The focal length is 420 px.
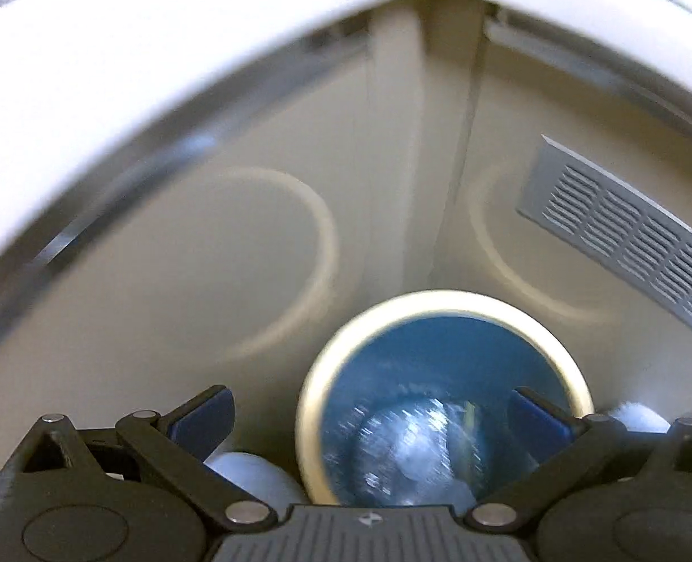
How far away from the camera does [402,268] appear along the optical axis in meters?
0.55

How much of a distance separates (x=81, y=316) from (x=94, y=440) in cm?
12.1

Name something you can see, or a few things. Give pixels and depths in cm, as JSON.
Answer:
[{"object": "grey vent grille", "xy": [640, 245], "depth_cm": 27.8}]

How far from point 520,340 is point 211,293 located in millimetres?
324

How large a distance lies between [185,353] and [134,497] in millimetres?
222

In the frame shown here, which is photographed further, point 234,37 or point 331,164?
point 331,164

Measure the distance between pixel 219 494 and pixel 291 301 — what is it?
0.952 feet

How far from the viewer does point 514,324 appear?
1.384 ft

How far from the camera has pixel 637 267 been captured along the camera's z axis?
0.964ft

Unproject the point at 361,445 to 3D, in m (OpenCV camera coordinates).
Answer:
(0.021, 0.244, 0.593)

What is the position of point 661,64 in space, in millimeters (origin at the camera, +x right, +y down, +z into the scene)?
(176, -126, 165)

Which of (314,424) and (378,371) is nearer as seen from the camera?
(314,424)

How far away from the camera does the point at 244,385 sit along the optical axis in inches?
14.18

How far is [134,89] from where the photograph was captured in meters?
0.14

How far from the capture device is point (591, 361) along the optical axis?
41.6 centimetres

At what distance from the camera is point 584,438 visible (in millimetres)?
79

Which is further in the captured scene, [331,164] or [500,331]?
[500,331]

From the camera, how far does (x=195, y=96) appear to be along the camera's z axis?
169 mm
